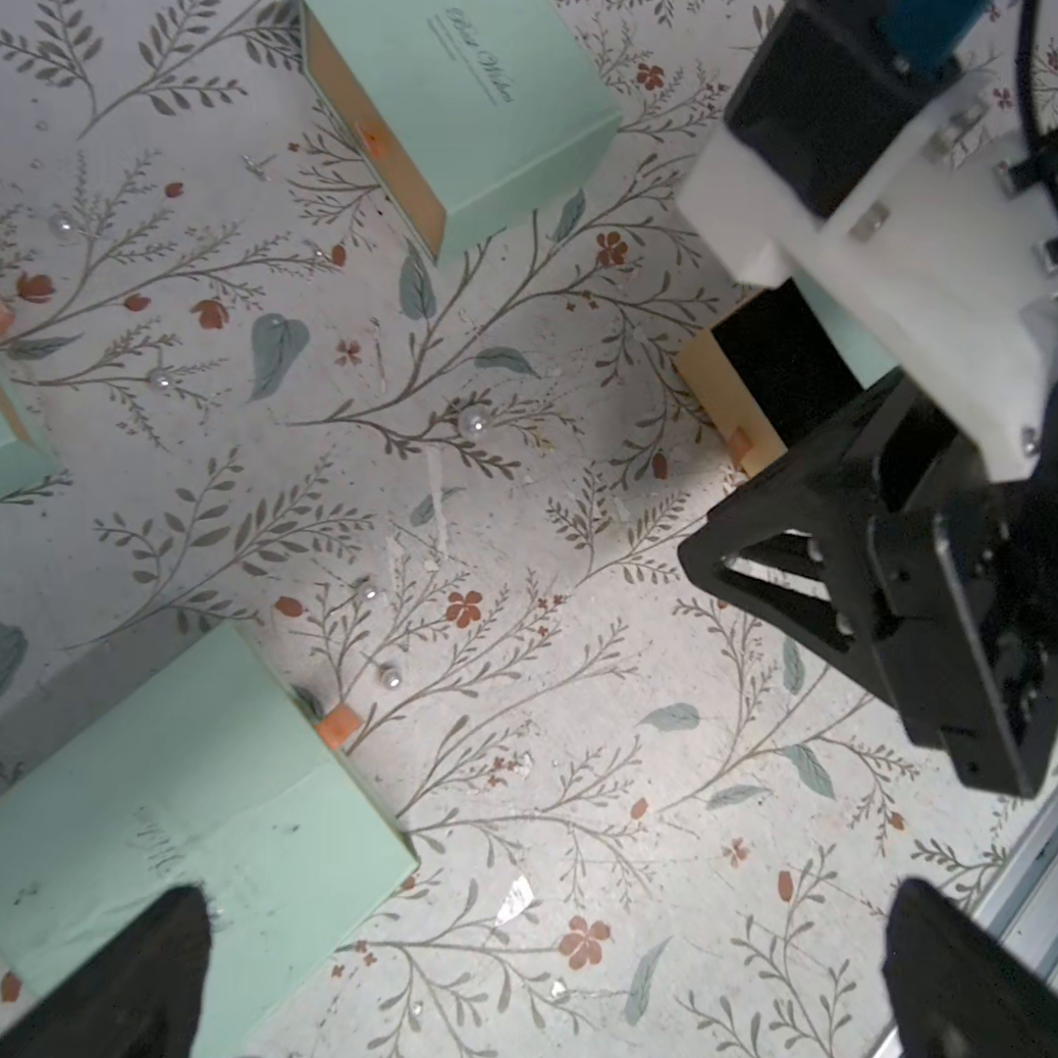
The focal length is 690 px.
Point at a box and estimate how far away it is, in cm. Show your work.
Position in the image: (452, 68)
Endpoints: (361, 144), (556, 13)
Size in the image = √((556 - 361)² + (144 - 13)²) = 235 px
Real size ≈ 9.2 cm
Depth = focal length × real size / size in the image = 690 × 9.2 / 235 = 27.0 cm
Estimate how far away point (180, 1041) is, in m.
0.09
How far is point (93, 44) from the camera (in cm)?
25.5
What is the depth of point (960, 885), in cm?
30.2
